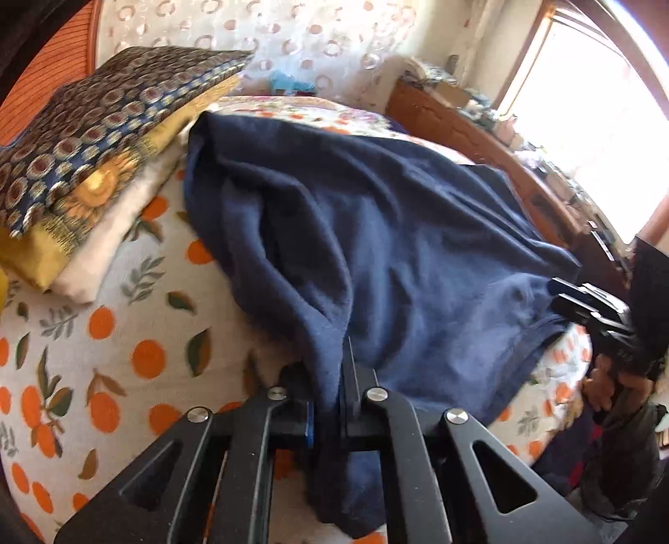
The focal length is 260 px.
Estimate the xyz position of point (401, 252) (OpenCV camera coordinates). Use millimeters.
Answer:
(55, -22, 190)

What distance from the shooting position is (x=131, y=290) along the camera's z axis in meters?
0.121

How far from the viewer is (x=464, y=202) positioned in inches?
9.78

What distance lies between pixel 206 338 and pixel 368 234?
0.413ft

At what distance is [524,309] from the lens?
0.193 m

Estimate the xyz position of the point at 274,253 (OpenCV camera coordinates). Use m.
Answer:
(-0.034, -0.018, 0.157)

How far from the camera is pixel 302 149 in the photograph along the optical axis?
198mm

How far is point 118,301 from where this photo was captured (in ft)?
0.374

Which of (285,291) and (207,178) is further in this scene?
(207,178)

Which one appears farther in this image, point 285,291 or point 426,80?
point 426,80

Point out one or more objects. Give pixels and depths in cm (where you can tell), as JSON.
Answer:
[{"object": "bright window", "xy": [586, 104]}, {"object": "orange-print bedsheet", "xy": [105, 343]}, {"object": "navy garment", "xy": [376, 250], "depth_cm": 17.7}]

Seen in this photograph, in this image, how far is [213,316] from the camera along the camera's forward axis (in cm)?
13.0

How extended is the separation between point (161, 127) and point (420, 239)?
0.232 metres

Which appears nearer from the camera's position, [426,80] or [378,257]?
[378,257]

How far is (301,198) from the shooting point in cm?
16.7

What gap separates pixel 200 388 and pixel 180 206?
0.437ft

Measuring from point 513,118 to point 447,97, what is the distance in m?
0.497

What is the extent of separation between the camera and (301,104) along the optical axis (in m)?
1.067
